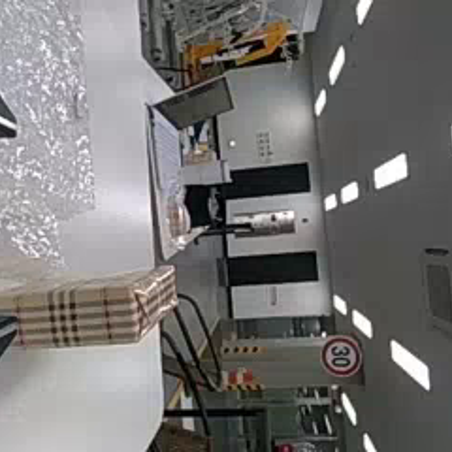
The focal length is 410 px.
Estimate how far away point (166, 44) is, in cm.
499.4
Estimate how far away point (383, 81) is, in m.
5.227
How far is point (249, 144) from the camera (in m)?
10.266
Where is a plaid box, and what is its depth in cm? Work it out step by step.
Location: (100, 311)
Edges: (64, 283), (72, 345)
Apparent size = sqrt((72 - 64)^2 + (345 - 283)^2) = 63 px
Physical size: about 3.3 cm
Depth = focal length * physical size / apparent size = 410 * 3.3 / 63 = 21.5 cm
